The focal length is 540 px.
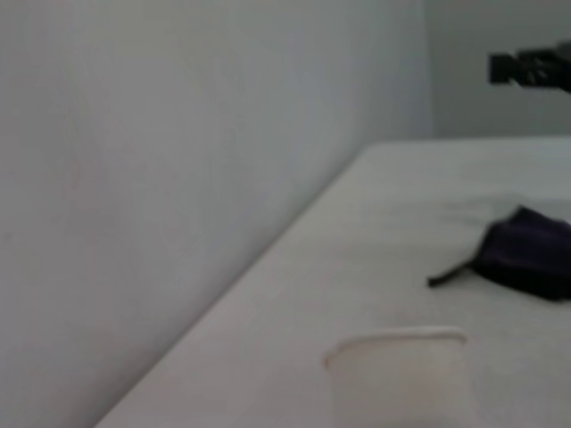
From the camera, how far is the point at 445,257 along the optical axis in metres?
0.527

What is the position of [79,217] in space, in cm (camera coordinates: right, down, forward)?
(-14.9, 0.1, 41.0)

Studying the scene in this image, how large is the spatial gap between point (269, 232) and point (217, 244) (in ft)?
0.321

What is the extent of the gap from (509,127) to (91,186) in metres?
0.804

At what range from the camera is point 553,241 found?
477 millimetres

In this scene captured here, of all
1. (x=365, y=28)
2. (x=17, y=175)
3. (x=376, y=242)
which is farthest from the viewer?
(x=365, y=28)

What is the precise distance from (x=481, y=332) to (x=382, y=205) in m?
0.250

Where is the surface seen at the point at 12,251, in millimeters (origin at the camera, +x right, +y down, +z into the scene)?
(-178, 23, 366)

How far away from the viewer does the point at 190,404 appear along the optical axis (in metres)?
0.424

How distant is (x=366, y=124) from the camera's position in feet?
2.793

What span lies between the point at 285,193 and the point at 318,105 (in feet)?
0.446

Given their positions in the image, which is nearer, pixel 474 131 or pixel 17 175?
pixel 17 175

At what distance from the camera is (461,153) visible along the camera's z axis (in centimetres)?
73.4

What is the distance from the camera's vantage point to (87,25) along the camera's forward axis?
39.8 centimetres

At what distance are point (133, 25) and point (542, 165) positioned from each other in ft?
1.608

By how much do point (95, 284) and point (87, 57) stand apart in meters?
0.172

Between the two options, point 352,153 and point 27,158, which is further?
point 352,153

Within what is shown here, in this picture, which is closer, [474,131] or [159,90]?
[159,90]

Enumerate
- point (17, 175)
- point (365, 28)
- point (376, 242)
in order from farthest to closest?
point (365, 28) → point (376, 242) → point (17, 175)

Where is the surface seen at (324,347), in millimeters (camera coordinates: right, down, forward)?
(37, 108, 449)

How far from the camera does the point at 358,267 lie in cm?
54.4

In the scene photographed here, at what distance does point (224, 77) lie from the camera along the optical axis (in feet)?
1.780

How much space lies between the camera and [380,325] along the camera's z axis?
459 millimetres
